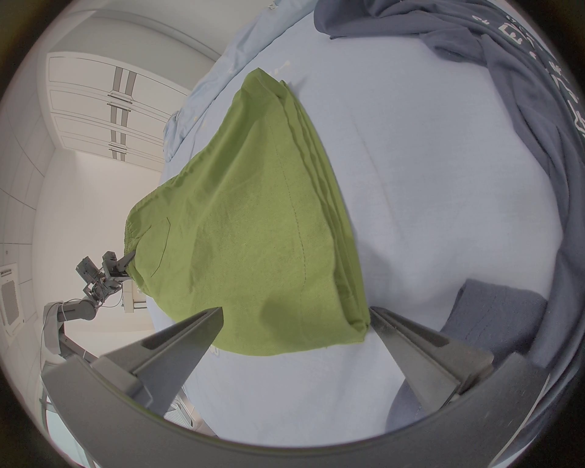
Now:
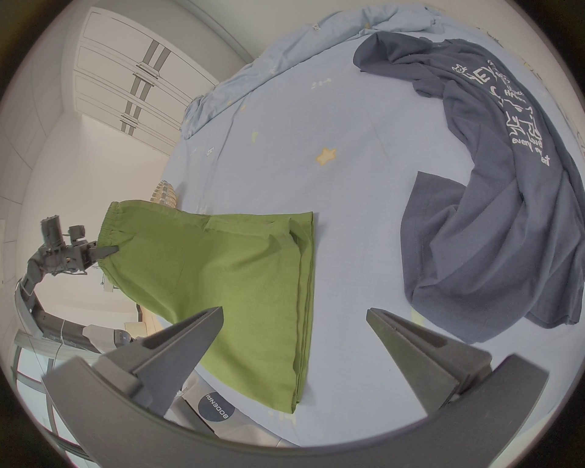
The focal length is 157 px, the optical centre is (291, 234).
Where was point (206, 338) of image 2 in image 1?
on the gripper
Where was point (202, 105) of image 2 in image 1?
[176, 123]
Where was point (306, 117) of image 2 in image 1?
hidden
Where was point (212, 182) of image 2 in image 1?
hidden
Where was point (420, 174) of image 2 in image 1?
[465, 289]
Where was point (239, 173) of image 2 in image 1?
hidden
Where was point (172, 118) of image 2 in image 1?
[158, 137]
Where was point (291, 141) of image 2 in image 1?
hidden
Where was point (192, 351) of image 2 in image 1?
on the gripper
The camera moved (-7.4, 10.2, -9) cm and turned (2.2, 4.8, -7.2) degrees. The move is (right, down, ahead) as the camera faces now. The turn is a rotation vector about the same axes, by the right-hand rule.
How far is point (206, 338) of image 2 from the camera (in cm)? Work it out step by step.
Match in image 1: it moves with the camera, so can't triangulate
Estimated depth ≈ 6.8 cm
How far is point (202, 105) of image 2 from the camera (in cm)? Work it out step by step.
Match in image 1: (176, 123)
Lens distortion: too large to triangulate
Estimated depth ≈ 69.5 cm
